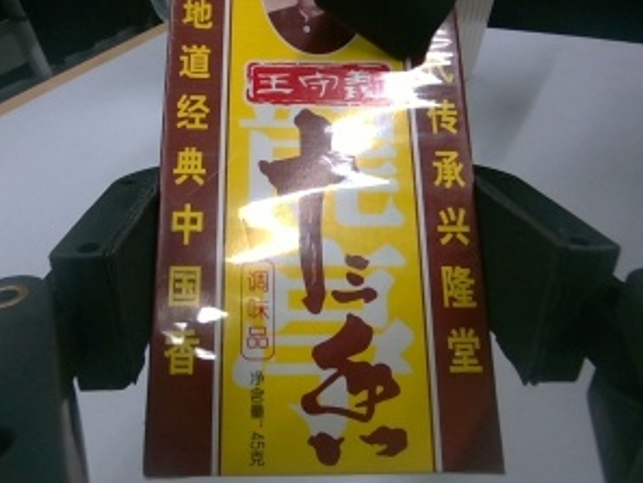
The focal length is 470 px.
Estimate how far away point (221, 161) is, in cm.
8.2
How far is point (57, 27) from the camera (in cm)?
212.3
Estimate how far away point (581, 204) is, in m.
0.263
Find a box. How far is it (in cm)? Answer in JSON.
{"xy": [323, 362], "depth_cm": 7.3}
